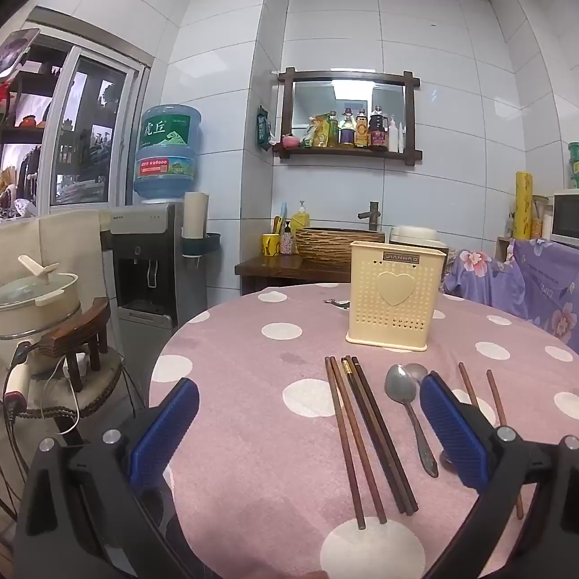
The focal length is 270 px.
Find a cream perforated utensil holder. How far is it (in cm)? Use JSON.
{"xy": [391, 297], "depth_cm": 39.5}
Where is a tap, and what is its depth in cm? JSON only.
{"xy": [374, 216], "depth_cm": 128.5}
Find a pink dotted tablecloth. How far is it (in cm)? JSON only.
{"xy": [242, 371], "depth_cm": 34.0}
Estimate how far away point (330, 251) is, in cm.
102.9
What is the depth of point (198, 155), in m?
1.02
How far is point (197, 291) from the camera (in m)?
1.10
